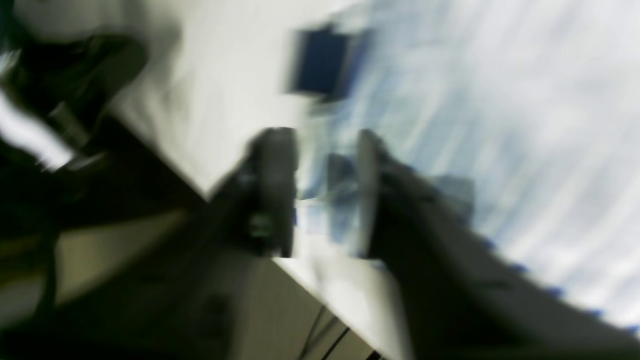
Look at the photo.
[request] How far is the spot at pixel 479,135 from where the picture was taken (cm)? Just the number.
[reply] 19.2
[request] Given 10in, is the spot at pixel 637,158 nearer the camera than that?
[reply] Yep
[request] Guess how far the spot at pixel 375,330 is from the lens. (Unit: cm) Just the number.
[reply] 24.8
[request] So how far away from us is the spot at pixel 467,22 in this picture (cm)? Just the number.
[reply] 18.8
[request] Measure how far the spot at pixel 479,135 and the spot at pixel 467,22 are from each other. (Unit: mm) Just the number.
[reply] 74
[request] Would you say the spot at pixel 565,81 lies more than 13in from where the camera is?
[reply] Nope
